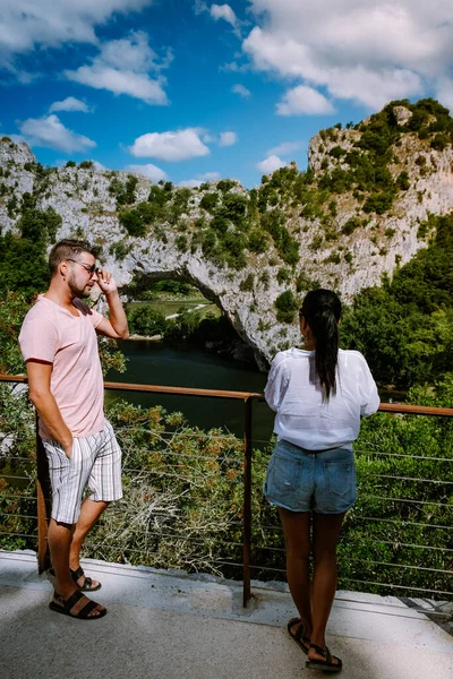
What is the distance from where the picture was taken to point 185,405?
23.3 metres

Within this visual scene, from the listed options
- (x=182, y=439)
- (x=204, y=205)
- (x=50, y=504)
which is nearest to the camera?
(x=50, y=504)

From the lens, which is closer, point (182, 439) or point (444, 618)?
point (444, 618)

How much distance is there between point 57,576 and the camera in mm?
2070

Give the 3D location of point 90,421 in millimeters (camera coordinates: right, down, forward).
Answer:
(-575, 346, 2004)

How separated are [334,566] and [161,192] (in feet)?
110

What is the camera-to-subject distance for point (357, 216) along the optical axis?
108 ft

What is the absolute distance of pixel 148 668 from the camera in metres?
1.80

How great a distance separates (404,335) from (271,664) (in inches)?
995

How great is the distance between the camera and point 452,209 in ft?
119

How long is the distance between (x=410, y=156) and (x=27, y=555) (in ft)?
130

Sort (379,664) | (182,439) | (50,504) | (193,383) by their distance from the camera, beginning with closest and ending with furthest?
(379,664) → (50,504) → (182,439) → (193,383)

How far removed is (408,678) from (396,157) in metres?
39.4

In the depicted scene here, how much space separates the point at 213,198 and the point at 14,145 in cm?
1455

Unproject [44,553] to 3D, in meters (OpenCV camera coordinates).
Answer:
(-0.93, 1.10, 2.43)

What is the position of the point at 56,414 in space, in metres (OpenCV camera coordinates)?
(-0.66, 0.29, 1.83)

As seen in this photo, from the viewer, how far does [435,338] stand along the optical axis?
25.2m

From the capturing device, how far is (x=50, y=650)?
6.18 ft

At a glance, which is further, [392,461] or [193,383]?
[193,383]

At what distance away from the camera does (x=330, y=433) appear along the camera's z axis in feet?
5.38

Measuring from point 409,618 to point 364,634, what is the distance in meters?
0.25

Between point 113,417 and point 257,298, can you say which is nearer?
point 113,417

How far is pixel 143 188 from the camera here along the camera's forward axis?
1316 inches
